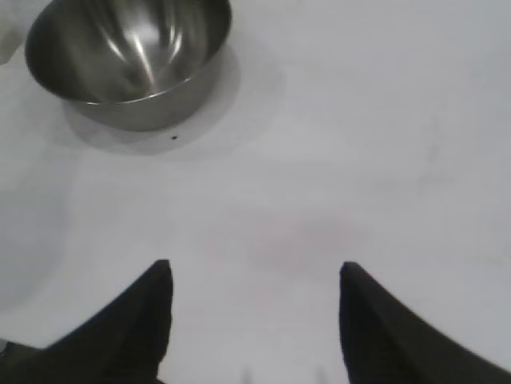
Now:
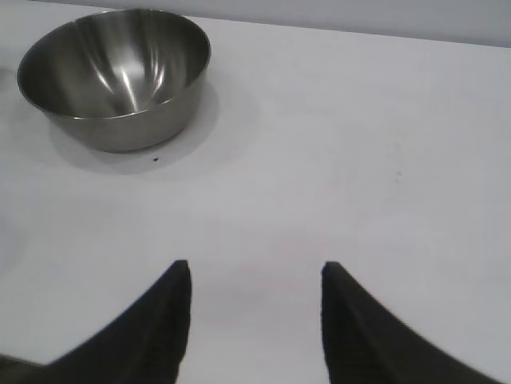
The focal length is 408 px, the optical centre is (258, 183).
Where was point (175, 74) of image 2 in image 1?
[193, 38]
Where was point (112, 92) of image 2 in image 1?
[125, 60]
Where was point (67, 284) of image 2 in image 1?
[92, 277]
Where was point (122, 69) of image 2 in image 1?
[135, 34]
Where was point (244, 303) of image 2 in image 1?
[272, 299]
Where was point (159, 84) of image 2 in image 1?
[176, 49]
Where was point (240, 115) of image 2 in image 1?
[263, 86]
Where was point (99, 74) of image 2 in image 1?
[110, 42]
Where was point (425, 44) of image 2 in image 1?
out of view
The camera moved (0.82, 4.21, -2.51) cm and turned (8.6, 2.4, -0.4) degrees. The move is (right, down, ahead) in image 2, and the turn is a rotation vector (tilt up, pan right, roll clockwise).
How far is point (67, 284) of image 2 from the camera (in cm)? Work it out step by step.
Match in image 1: (92, 277)
Lens distortion: small
With the camera's turn undone = (92, 277) rotated by (-8.6, -2.4, 0.4) degrees = (62, 345)
Parallax in y = 345 − 284 = 61 px
Pixels from centre = 345 − 183 = 162 px
Depth = (focal length × move down − pixels from centre × move ahead) ÷ parallax = (408 × 4.21 − 162 × (-2.51)) ÷ 61 = (1717.68 − (-406.62)) ÷ 61 = 2124.3 ÷ 61 = 34.8 cm
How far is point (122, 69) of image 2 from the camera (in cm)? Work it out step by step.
Match in image 1: (135, 34)
Lens distortion: small
With the camera's turn undone = (135, 34) rotated by (-8.6, -2.4, 0.4) degrees = (123, 98)
Parallax in y = 98 − 69 = 29 px
Pixels from centre = 98 − 183 = -85 px
Depth = (focal length × move down − pixels from centre × move ahead) ÷ parallax = (408 × 4.21 − (-85) × (-2.51)) ÷ 29 = (1717.68 − 213.35) ÷ 29 = 1504.33 ÷ 29 = 51.9 cm
